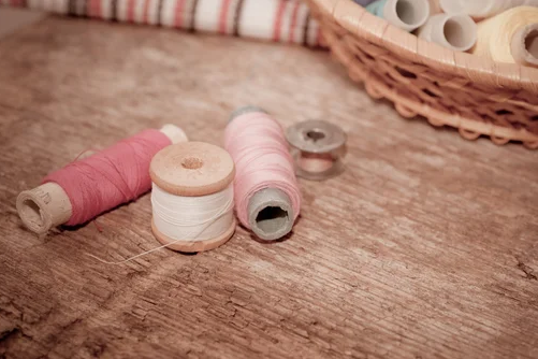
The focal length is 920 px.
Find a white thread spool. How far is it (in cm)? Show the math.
Pixel: (192, 197)
Edge pixels: (191, 142), (193, 252)
Size in pixels = sqrt((193 - 191)^2 + (252 - 142)^2) = 110 px
True size ≈ 3.7 cm
Distance from the camera = focal length * true size / size in pixels = 920 * 3.7 / 110 = 30.9 cm
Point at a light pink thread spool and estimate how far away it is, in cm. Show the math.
Pixel: (256, 183)
Edge pixels: (247, 106), (276, 239)
Size in pixels = sqrt((276 - 247)^2 + (239 - 106)^2) = 136 px
True size ≈ 4.8 cm
Distance from the camera = focal length * true size / size in pixels = 920 * 4.8 / 136 = 32.5 cm
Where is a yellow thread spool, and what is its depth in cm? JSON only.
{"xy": [522, 39], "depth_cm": 35.8}
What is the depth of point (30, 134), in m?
0.371
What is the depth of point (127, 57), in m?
0.437
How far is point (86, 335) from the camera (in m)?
0.288
